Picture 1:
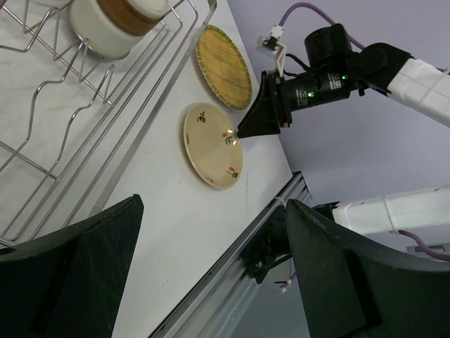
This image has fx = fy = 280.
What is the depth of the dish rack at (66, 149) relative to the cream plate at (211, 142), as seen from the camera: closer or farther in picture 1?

closer

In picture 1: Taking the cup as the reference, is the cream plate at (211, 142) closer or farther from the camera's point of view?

farther

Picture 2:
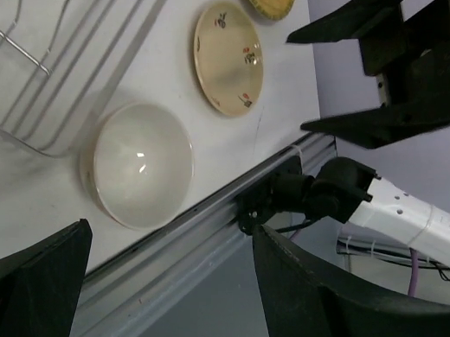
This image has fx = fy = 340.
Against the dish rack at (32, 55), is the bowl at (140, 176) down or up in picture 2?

down

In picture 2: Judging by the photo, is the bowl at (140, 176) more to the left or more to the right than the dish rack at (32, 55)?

right

